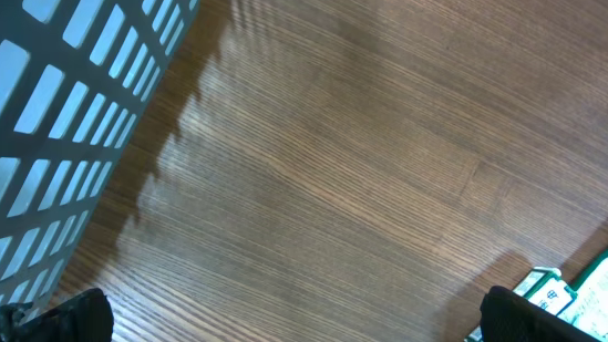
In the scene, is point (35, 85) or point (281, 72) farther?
point (281, 72)

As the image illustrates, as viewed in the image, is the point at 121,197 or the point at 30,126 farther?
the point at 121,197

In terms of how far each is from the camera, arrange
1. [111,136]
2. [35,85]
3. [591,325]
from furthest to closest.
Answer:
[591,325]
[111,136]
[35,85]

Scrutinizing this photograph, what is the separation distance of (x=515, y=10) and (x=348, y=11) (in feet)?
0.518

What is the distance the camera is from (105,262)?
28.7cm

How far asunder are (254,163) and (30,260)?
165mm

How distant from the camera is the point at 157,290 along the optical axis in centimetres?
29.0

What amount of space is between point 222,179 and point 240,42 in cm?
11.8

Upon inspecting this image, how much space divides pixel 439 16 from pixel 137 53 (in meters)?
0.260

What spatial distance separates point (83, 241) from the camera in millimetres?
285

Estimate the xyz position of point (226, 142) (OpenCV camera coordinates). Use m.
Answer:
(-0.065, -0.024, 0.302)

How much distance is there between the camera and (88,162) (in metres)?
0.206

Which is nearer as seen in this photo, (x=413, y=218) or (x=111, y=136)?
(x=111, y=136)

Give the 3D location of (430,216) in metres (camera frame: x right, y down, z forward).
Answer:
(0.112, 0.040, 0.318)

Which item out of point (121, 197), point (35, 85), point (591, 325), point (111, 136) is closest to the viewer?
point (35, 85)

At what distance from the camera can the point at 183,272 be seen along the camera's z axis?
11.53 inches

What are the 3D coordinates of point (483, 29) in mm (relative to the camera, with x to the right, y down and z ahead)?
(164, -129, 332)

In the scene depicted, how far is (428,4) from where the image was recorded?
1.072 ft

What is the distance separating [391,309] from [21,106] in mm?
293

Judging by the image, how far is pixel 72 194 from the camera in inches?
8.17

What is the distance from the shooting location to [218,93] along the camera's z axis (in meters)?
0.303

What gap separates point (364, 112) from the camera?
316mm

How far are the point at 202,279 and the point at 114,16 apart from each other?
0.688 ft
